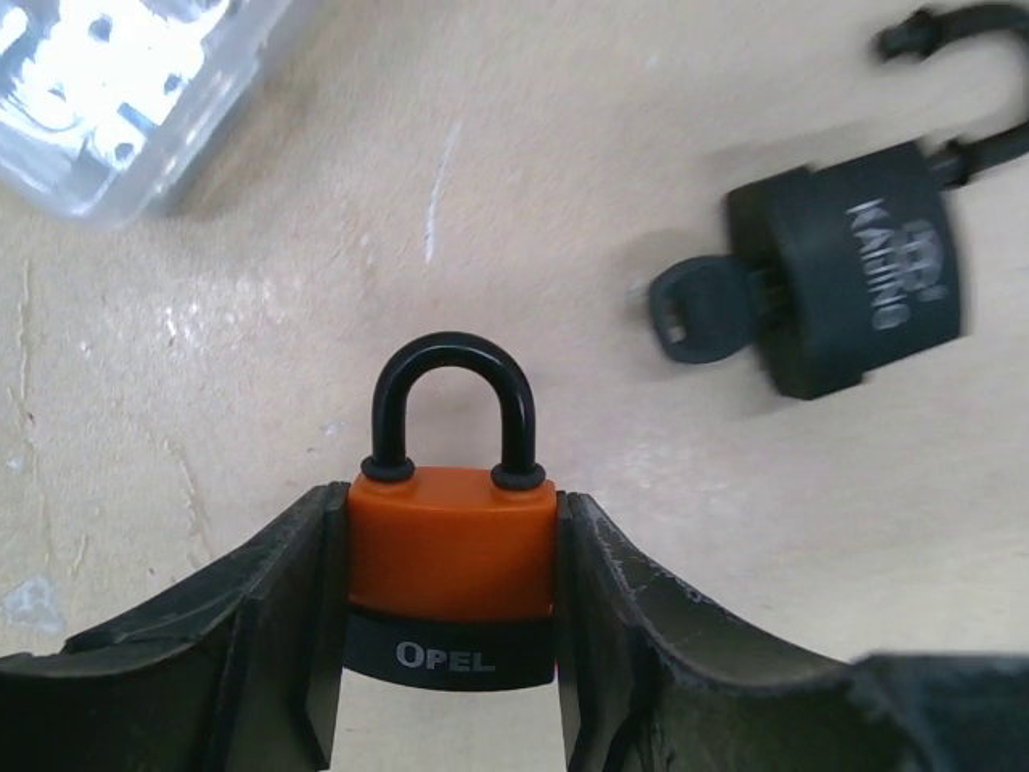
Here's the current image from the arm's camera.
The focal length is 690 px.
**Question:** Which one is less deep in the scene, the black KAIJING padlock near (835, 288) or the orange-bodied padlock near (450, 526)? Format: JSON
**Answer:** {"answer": "orange-bodied padlock"}

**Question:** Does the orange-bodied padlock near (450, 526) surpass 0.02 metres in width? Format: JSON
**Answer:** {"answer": true}

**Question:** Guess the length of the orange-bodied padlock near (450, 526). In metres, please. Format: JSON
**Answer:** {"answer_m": 0.070}

